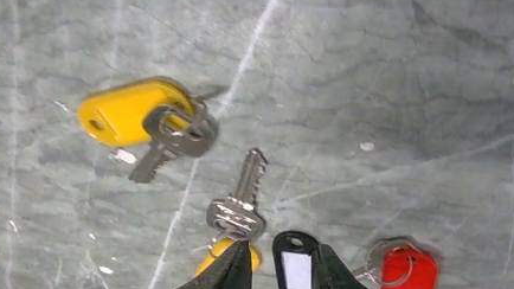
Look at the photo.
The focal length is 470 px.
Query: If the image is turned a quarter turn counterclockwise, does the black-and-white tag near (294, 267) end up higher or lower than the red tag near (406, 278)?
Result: lower
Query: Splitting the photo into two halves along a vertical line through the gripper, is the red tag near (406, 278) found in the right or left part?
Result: right
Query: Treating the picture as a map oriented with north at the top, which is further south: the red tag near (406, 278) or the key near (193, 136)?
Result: the red tag
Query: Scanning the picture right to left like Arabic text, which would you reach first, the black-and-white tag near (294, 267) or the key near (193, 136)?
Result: the black-and-white tag
